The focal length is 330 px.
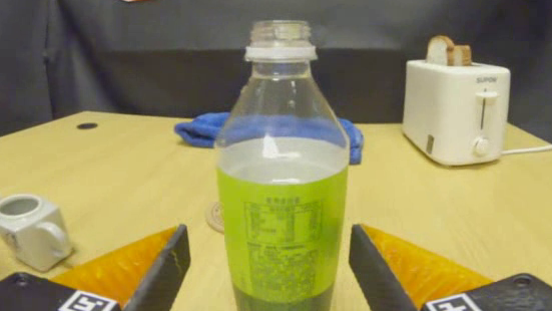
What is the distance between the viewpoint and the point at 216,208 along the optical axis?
35.0cm

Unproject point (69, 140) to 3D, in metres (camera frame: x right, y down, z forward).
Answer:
(-0.440, -0.011, 0.587)

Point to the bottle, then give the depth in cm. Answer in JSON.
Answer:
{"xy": [283, 182], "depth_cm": 12.6}

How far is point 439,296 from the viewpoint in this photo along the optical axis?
88 mm

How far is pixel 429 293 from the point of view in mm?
91

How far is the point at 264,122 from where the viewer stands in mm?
131

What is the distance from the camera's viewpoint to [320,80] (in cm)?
67.4

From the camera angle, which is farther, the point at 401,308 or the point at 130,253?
the point at 130,253

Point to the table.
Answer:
(533,223)

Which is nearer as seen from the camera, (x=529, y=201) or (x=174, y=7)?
(x=529, y=201)

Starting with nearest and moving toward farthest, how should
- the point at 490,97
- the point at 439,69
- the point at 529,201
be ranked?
the point at 529,201 → the point at 490,97 → the point at 439,69

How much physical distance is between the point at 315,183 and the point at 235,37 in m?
0.655

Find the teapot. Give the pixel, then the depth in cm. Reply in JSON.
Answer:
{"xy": [30, 231], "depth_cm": 19.4}

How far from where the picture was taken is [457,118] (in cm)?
39.8

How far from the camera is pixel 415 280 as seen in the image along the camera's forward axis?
10.1 centimetres

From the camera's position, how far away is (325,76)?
2.186ft

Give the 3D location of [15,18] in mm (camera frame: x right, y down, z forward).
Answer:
(-917, -463, 735)

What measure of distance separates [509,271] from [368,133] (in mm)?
465

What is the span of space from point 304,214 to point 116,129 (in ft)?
2.213

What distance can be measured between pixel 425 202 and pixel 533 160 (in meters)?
0.245
